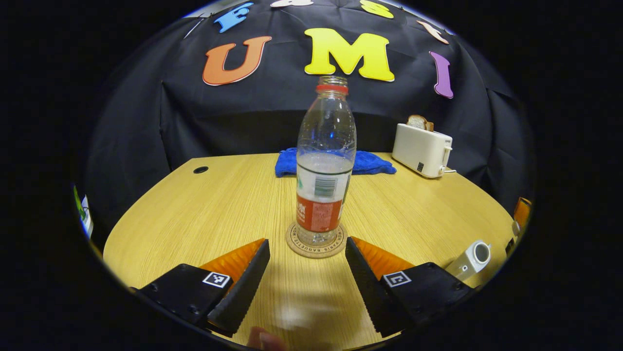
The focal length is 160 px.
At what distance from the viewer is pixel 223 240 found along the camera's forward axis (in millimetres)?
192

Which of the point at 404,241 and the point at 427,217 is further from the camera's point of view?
the point at 427,217

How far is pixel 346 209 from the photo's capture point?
0.27 meters

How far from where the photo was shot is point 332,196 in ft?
0.49

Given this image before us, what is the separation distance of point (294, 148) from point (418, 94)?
605 mm

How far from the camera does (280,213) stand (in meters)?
0.26

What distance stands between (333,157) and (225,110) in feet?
1.78

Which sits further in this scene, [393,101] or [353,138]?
[393,101]

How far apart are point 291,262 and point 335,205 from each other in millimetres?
102

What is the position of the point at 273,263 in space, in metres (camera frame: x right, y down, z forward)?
(-0.047, 0.120, 0.167)

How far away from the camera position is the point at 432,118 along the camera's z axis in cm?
50.2

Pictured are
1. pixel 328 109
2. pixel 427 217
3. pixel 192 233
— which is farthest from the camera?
pixel 427 217

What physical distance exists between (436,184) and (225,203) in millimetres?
546

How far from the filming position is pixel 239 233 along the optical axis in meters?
0.21

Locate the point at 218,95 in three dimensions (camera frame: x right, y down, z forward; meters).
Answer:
(-0.345, -0.358, 0.431)

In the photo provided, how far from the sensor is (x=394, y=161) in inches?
19.38

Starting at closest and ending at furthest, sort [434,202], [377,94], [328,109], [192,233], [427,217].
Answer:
[328,109], [192,233], [427,217], [434,202], [377,94]

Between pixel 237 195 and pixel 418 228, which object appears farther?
pixel 237 195

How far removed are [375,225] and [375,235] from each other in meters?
0.02

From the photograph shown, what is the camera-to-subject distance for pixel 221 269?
0.265 ft

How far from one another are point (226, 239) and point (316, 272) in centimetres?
14.2

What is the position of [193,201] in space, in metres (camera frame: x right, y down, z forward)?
(-0.260, 0.054, 0.272)

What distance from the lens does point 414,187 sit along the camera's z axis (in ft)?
1.10
